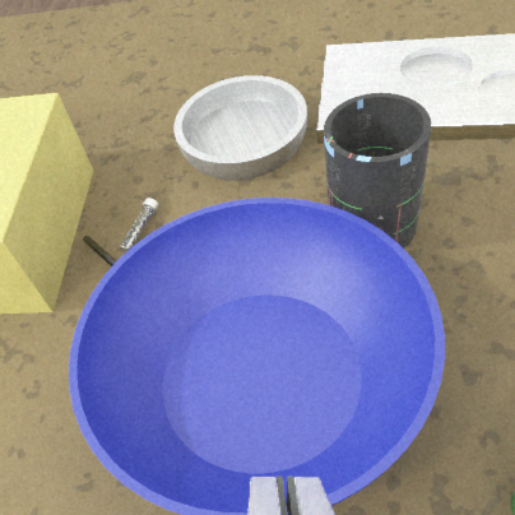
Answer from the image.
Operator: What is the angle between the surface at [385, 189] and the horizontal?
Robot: 89 degrees
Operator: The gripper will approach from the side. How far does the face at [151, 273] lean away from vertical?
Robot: 31 degrees
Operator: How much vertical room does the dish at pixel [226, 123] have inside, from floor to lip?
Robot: 13 millimeters
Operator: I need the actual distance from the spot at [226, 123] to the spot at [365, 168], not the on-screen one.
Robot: 145 millimeters
